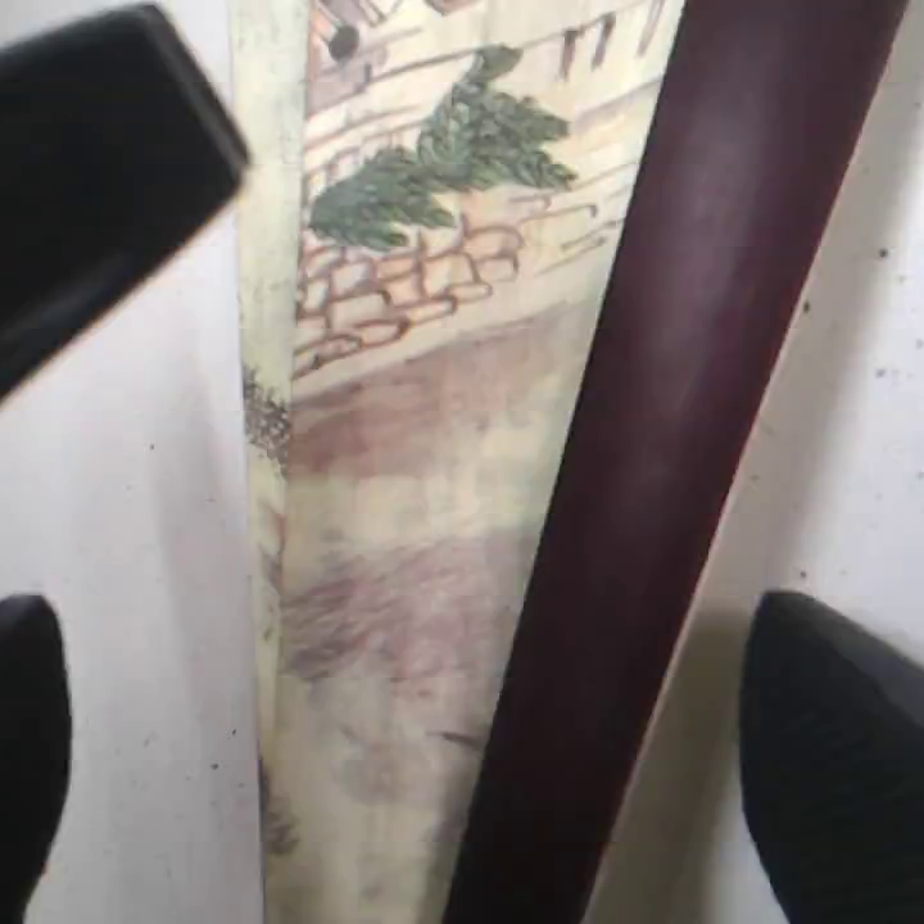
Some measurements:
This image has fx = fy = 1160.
Is the dark maroon guard at 673,424 higher or lower than the gripper's aim point in the wrist camera, and by what distance (centimeters)? Tell me briefly.
Offset is 2.3 centimeters up.

Looking down from my wrist, is the dark maroon guard at 673,424 off to my left?
no

Please tell me the depth of the dark maroon guard at 673,424 as seen from the camera. Measure in centimeters. Tell me briefly.
That's 12.9 centimeters.

